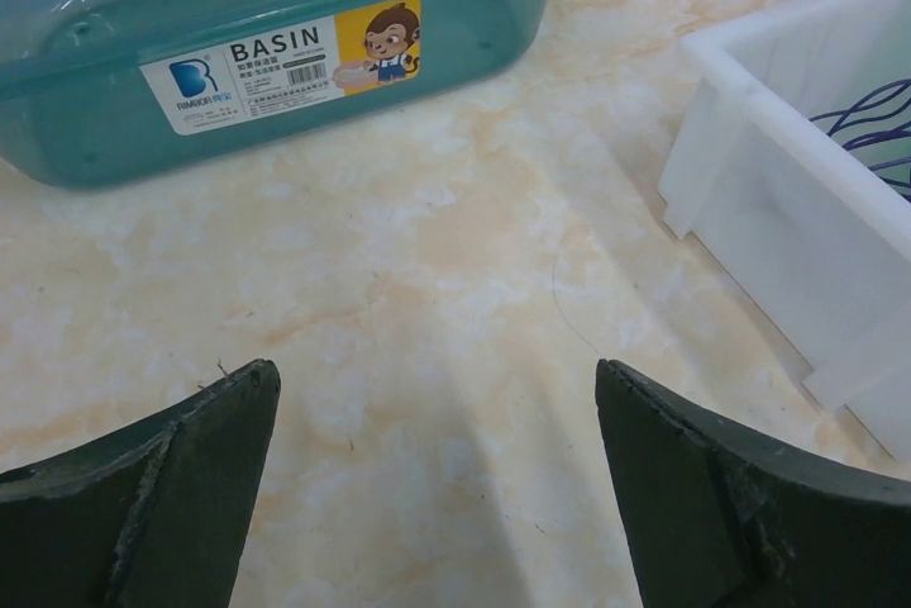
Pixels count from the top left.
Please find the distance between the white bin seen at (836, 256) and the gripper's fingertips. Use centimetres. Roughly is fine.
14 centimetres

What side-to-side motion aligns the claw with the teal plastic tub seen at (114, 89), in centimetres? Roughly is fine.
left by 13 centimetres

Measured only along the gripper's pointing direction, how far away from the fingertips is the teal plastic tub, in centimetres? Roughly is fine.
13 centimetres

